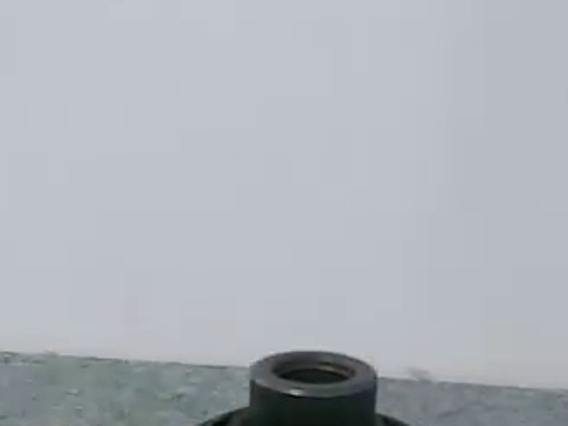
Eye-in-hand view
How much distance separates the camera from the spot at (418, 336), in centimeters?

39.0 centimeters

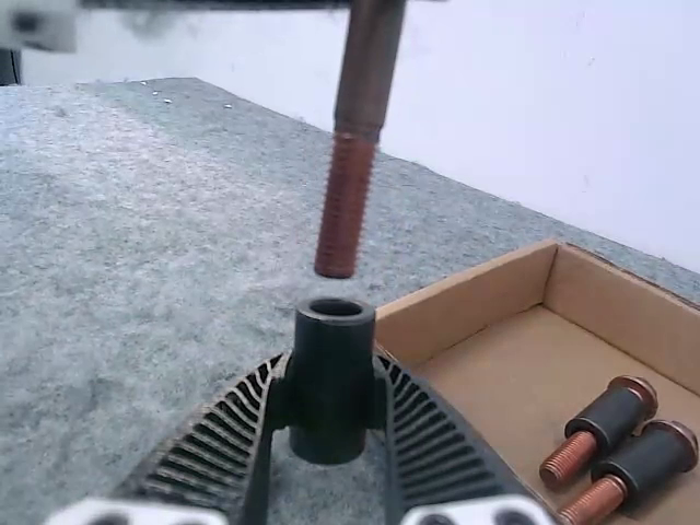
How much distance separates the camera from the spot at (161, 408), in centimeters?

18.1 centimeters

